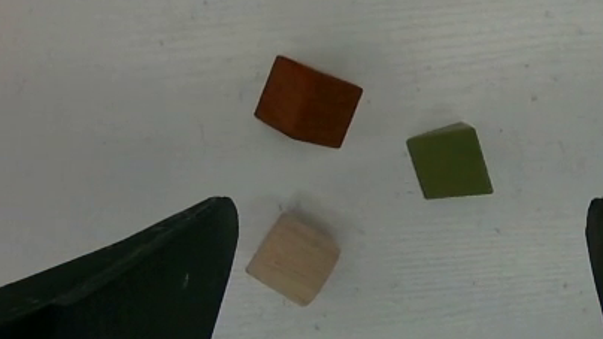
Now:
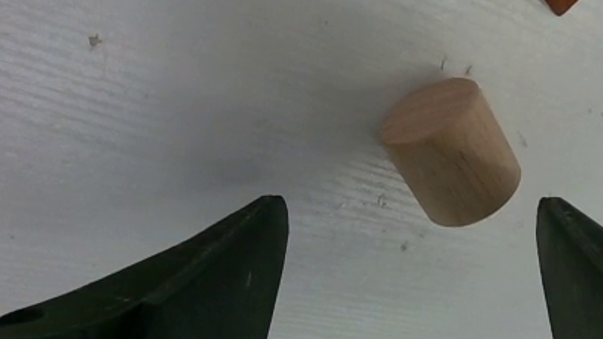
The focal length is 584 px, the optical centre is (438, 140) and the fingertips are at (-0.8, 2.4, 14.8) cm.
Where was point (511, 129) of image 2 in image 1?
[346, 228]
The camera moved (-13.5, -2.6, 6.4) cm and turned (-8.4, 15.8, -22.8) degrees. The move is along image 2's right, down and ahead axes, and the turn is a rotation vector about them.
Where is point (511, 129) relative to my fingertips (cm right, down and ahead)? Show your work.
Same point in image 1: (346, 228)
Lens distortion: small
With the camera's turn undone = (346, 228) rotated by (8.4, -15.8, 22.8) degrees = (161, 68)
Parallax in x = 161 - 511 = -350 px
Pixels from centre = 161 - 438 = -277 px
Depth = (focal length · move right - pixels from centre · move ahead) / parallax = (584 · (-13.5) - (-277) · 6.4) / (-350) = (-7884 - (-1772.8)) / (-350) = -6111.2 / (-350) = 17.5 cm
Right of the camera = (x - centre x) · depth / focal length = (511 - 438) · 17.5 / 584 = 2.2 cm
Down from the camera = (y - centre y) · depth / focal length = (129 - 140) · 17.5 / 584 = -0.3 cm
Offset = (right, down, depth) - fingertips = (2.2, -0.3, 17.5) - (-0.8, 2.4, 14.8) = (3.0, -2.7, 2.7) cm
Between the fingers? no
